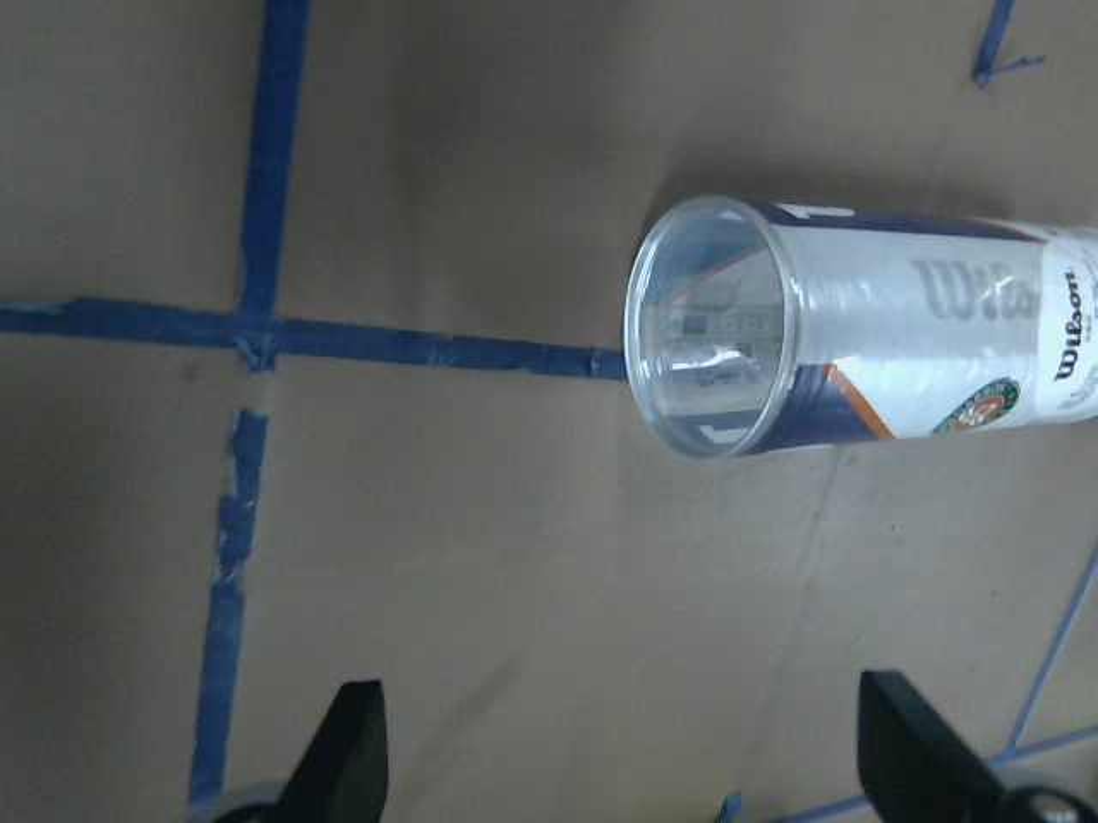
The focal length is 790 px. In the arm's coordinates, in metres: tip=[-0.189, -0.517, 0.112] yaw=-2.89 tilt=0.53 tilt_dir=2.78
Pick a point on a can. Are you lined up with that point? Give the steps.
Can: pixel (786, 326)
Spot straight below the gripper: (443, 476)
Offset right in the picture: about 0.070 m
Offset up in the picture: about 0.058 m
Picture right, in the arm's axes = (cos(yaw), sin(yaw)) = (cos(-2.89), sin(-2.89)) = (-0.969, -0.249)
Picture up, in the arm's axes = (-sin(yaw), cos(yaw)) = (0.249, -0.969)
Move = offset right * picture right + offset up * picture up = 0.070 * (-0.969, -0.249) + 0.058 * (0.249, -0.969) = (-0.053, -0.074) m
Goal = tip + move = (-0.189, -0.517) + (-0.053, -0.074) = (-0.242, -0.591) m
Length of the move = sqrt((-0.053)^2 + (-0.074)^2) = 0.091 m
Lined up (within 0.02 m)? 0.091 >= 0.02, so no
